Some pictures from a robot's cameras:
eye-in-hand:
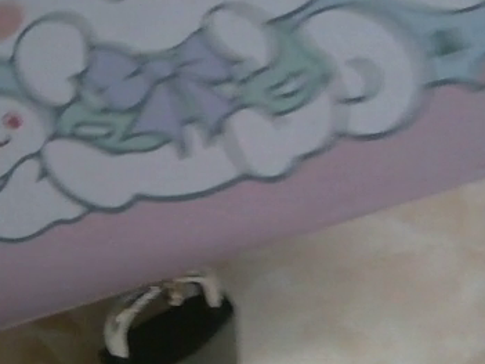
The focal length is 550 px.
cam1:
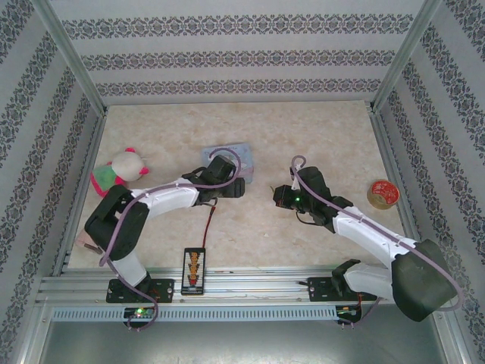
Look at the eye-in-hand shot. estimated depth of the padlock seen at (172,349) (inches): 5
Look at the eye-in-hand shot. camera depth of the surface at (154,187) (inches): 3
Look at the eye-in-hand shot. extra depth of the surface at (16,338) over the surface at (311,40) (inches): 2
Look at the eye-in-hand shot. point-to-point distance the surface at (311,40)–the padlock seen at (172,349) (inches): 3
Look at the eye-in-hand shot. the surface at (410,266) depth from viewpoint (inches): 7
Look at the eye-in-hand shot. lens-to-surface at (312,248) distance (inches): 6
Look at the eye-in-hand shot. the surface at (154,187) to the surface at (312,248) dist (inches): 4
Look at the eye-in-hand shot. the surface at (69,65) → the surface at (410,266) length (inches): 5
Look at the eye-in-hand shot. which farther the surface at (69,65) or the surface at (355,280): surface at (355,280)
